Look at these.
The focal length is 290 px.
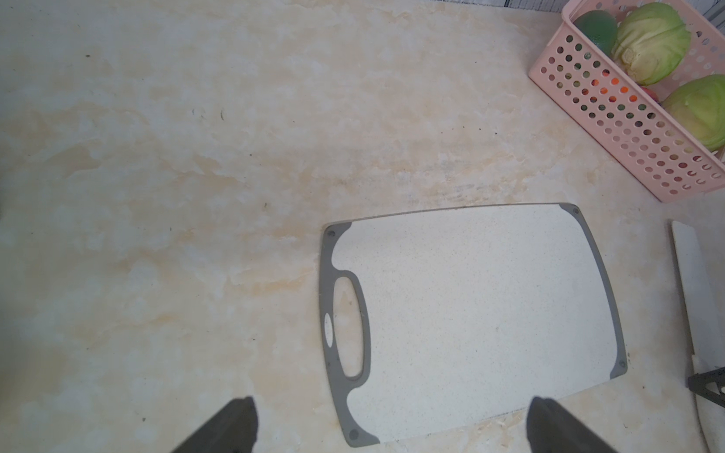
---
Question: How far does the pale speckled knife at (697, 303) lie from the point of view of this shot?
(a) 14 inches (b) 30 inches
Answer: (a)

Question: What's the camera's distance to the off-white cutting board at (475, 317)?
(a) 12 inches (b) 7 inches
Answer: (a)

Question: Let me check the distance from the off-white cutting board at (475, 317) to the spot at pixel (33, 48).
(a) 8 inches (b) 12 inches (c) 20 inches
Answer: (c)

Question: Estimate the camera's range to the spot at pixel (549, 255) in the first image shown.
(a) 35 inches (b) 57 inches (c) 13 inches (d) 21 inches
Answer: (c)

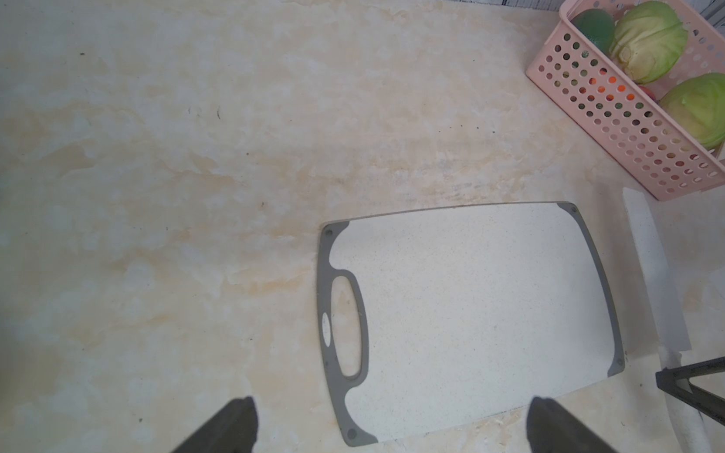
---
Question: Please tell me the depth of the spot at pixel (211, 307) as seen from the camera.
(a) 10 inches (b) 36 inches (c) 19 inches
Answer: (a)

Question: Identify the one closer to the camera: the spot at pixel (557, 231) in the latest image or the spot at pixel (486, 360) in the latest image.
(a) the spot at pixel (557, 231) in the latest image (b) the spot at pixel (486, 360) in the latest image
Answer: (b)

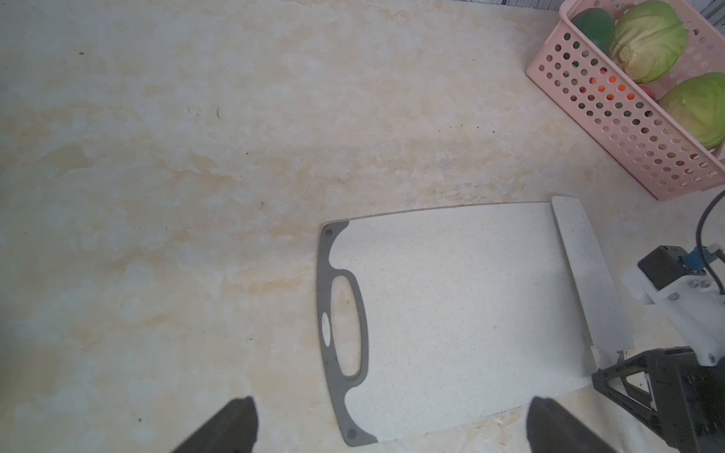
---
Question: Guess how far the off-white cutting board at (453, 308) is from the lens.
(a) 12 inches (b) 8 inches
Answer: (a)

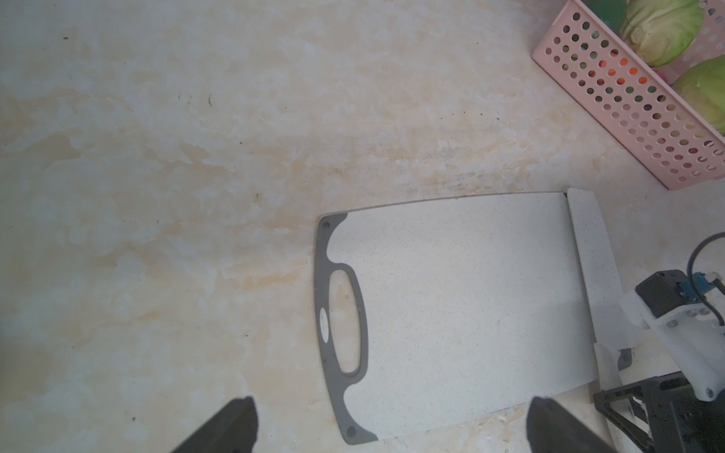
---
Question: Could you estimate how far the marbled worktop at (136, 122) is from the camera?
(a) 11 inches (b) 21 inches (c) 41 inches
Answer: (a)

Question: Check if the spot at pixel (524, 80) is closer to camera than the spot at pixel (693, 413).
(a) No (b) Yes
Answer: (a)

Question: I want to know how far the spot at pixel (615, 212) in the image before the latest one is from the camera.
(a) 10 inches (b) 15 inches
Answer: (b)

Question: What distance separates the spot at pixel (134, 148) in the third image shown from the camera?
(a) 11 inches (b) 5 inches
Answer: (a)

